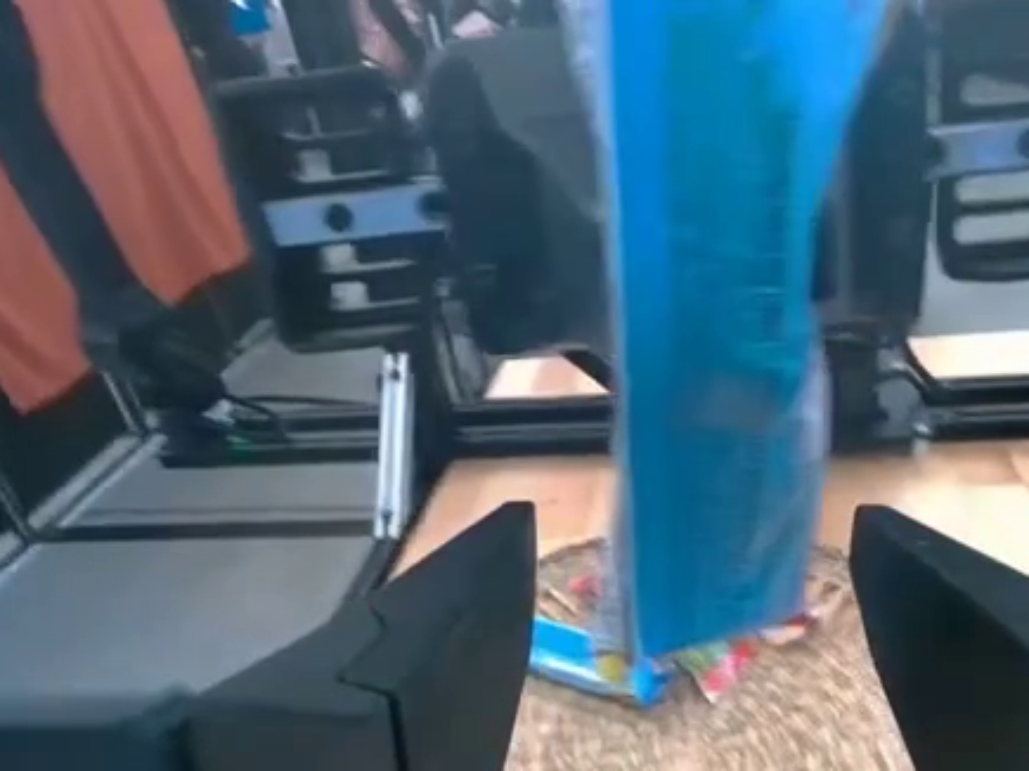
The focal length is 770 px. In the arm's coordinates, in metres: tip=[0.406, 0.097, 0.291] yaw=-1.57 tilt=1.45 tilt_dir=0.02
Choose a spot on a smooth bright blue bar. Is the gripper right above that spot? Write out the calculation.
Smooth bright blue bar: at (720, 327)
Where the gripper would land: (704, 549)
Error right in the image ≈ 0.005 m
Error up in the image ≈ 0.001 m
Image right, in the arm's axes = (cos(yaw), sin(yaw)) = (cos(-1.57), sin(-1.57)) = (0.001, -1.000)
Image up, in the arm's axes = (-sin(yaw), cos(yaw)) = (1.000, 0.001)
Move = error right × image right + error up × image up = 0.005 × (0.001, -1.000) + 0.001 × (1.000, 0.001) = (0.001, -0.005) m
New position = tip + move = (0.406, 0.097) + (0.001, -0.005) = (0.407, 0.092) m
Length of the move = √(0.001² + (-0.005)²) = 0.005 m
Lined up (within 0.02 m)? 0.005 < 0.02, so yes
